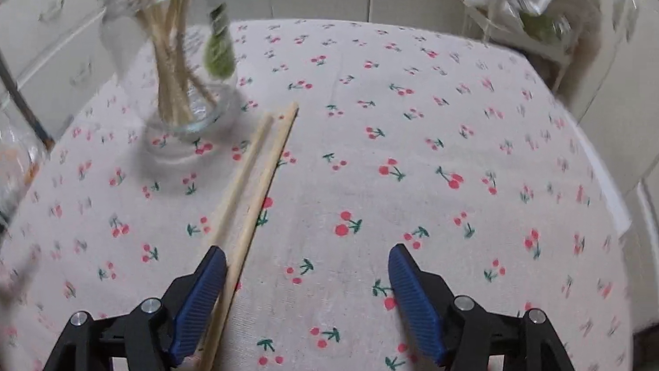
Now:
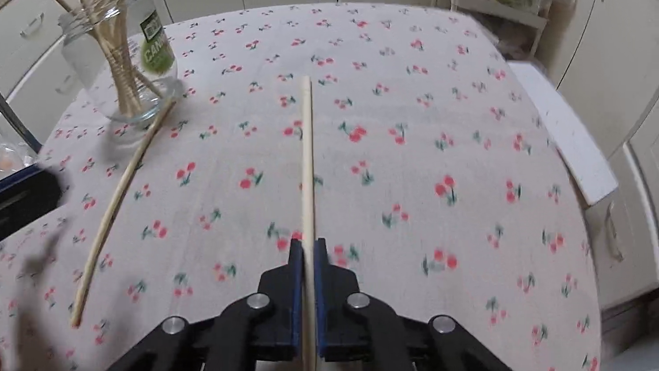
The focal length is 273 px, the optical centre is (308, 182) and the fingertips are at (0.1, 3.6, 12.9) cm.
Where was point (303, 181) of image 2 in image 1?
[408, 231]
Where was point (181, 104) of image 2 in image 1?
[241, 119]
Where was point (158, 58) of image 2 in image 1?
[224, 59]
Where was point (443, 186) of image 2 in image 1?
[530, 239]
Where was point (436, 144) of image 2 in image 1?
[521, 195]
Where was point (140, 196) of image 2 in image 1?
[195, 232]
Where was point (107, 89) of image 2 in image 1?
[141, 88]
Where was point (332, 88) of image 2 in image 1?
[419, 124]
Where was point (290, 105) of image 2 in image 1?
[379, 138]
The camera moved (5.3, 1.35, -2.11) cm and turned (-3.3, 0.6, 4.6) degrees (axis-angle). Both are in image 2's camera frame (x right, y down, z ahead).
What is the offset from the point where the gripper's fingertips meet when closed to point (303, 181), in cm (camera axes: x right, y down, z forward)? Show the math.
In image 1: (408, 231)
Lens distortion: small
With the camera's turn undone = (408, 231) rotated by (3.3, -0.6, -4.6) degrees = (407, 207)
Shift in x = 407 − 303 = 104 px
Pixels from centre = 407 − 308 = 99 px
Depth = (focal length × move right − pixels from centre × move ahead) ÷ shift = (273 × 5.3 − 99 × (-2.11)) ÷ 104 = (1446.9 − (-208.89)) ÷ 104 = 1655.79 ÷ 104 = 15.9 cm
Right of the camera = (x − centre x) × depth ÷ focal length = (303 − 308) × 15.9 ÷ 273 = -0.3 cm
Down from the camera = (y − centre y) × depth ÷ focal length = (181 − 182) × 15.9 ÷ 273 = -0.1 cm
From the fingertips = (right, down, depth) − fingertips = (-0.3, -0.1, 15.9) − (0.1, 3.6, 12.9) = (-0.4, -3.7, 3.0) cm
Between the fingers? no
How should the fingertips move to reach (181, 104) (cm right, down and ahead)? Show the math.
In image 1: (241, 119)
Lens distortion: too large to triangulate
Estimated depth ≈ 20.4 cm
Right of the camera ≈ -10.6 cm
Down from the camera ≈ -6.5 cm
From the fingertips = (right, down, depth) − fingertips = (-10.6, -6.5, 20.4) − (0.1, 3.6, 12.9) = (-10.7, -10.1, 7.5) cm
Between the fingers? no
